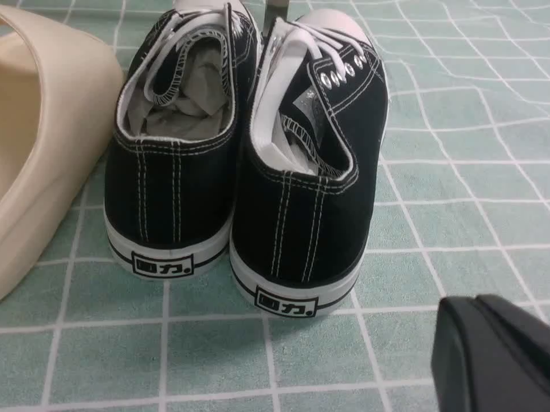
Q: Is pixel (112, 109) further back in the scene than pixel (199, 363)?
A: yes
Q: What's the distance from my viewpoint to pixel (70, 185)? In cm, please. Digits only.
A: 29.0
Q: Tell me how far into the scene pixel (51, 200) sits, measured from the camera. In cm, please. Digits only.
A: 27.3
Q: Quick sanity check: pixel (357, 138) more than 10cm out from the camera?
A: yes
